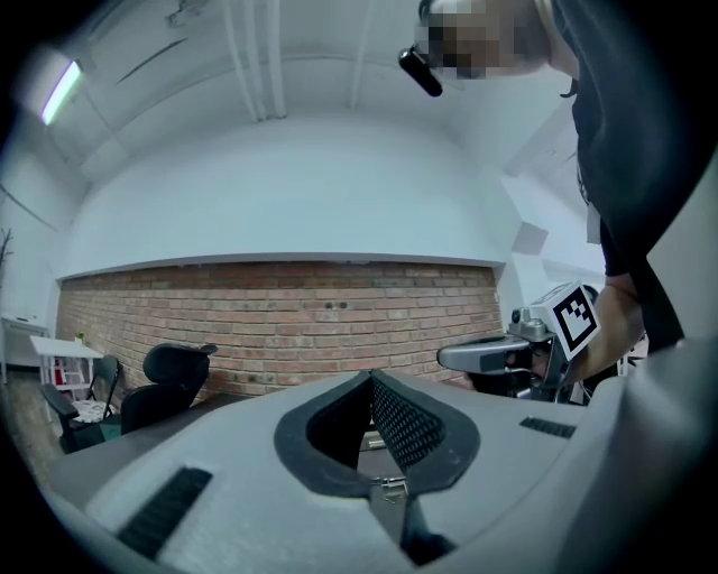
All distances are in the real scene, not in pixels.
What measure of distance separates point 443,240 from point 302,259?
746mm

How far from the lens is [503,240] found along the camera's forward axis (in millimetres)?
923

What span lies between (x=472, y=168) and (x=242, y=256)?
6.023 feet

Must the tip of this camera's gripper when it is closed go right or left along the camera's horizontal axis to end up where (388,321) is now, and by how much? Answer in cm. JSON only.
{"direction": "right", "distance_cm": 12.3}

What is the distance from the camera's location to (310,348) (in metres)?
0.74

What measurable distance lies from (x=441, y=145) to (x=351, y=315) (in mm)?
1643

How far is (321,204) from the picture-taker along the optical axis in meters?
0.79

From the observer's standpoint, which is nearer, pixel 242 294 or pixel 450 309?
pixel 242 294

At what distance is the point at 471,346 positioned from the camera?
0.556 feet

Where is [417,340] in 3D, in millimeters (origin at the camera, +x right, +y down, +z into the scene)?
(287, 277, 836)

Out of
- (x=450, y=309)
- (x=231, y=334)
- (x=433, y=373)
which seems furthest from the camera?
(x=450, y=309)

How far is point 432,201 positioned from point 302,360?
1134 millimetres

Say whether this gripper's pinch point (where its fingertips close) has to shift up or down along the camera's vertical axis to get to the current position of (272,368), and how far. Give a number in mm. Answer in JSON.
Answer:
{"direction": "down", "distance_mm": 325}

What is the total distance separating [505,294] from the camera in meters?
0.94

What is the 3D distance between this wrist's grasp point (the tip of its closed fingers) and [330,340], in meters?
0.71

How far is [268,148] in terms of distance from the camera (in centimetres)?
85.8

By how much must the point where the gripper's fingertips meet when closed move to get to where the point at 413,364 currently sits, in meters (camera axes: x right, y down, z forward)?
(0.250, 0.343, 0.688)

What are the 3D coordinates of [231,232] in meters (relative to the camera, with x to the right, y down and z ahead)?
(-0.635, -0.265, 0.682)

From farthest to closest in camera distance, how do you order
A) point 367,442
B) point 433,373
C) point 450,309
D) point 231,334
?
point 450,309 > point 433,373 > point 231,334 > point 367,442

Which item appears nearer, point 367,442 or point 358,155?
point 367,442

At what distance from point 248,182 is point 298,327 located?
0.87 meters

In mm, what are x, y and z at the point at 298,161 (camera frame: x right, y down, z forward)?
(-385, -761, 854)

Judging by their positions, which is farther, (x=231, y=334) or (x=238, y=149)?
(x=238, y=149)

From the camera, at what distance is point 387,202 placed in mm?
862

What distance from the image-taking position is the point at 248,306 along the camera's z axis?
2.432 feet

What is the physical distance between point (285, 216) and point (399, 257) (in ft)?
1.95

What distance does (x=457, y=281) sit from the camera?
3.172ft
